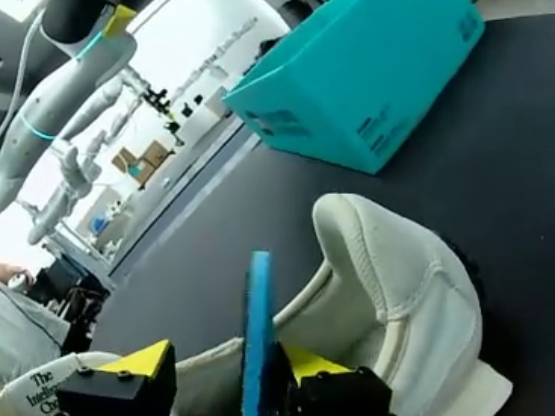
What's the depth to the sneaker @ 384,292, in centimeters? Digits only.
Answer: 9.7
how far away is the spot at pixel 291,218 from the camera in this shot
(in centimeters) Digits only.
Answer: 38.1
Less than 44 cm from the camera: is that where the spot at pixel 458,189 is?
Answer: Yes
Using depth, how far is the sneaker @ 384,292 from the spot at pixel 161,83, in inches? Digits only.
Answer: 190.6
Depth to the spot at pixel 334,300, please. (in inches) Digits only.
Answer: 5.5
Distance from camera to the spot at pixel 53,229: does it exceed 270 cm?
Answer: No
